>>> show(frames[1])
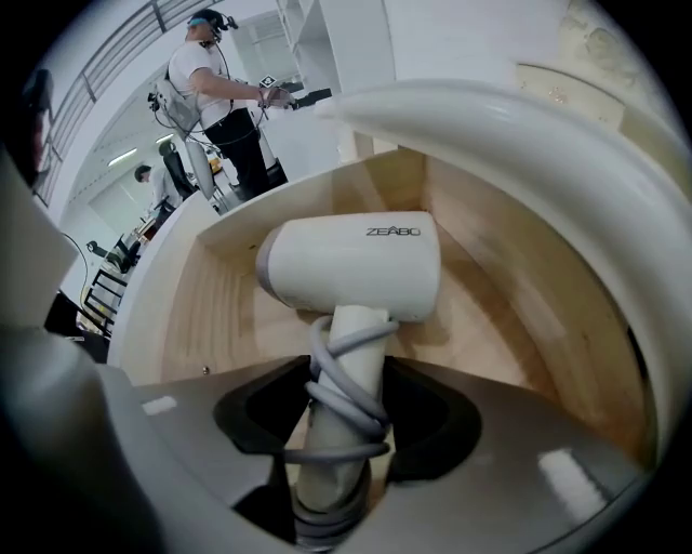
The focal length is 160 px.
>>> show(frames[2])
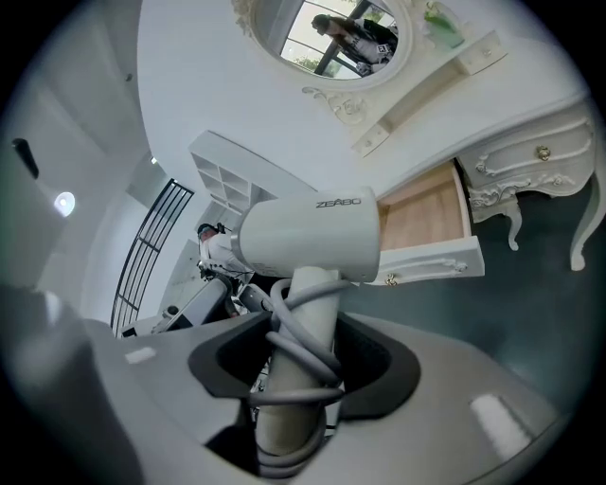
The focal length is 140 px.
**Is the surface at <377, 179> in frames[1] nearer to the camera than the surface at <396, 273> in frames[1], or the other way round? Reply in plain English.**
The surface at <396, 273> in frames[1], by the look of it.

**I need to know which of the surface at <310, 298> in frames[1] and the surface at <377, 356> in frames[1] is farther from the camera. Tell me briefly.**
Looks like the surface at <310, 298> in frames[1].

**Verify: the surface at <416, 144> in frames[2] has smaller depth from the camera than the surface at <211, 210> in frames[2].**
yep

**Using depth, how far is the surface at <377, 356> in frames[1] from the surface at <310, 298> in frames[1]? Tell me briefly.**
~5.3 centimetres

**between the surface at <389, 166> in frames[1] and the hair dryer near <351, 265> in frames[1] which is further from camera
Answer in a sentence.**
My answer is the surface at <389, 166> in frames[1].

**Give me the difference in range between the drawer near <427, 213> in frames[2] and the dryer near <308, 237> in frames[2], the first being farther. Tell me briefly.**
22.2 centimetres behind.

